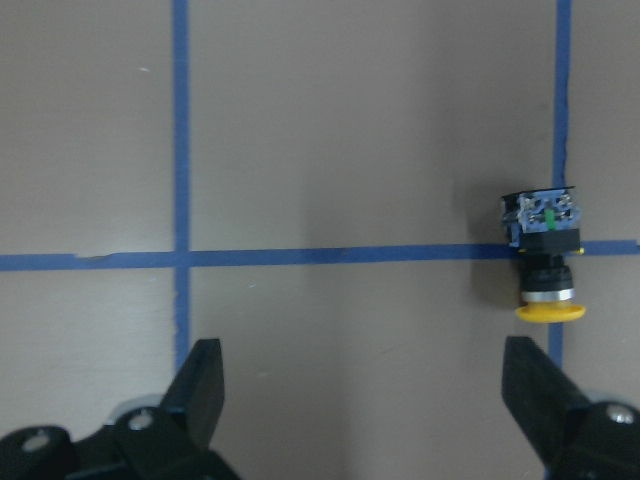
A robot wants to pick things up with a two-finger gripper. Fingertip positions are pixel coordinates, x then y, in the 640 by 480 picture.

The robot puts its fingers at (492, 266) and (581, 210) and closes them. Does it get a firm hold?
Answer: Yes

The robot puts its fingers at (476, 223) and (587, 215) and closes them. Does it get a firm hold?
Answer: Yes

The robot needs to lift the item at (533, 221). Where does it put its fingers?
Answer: [[484, 281], [591, 216]]

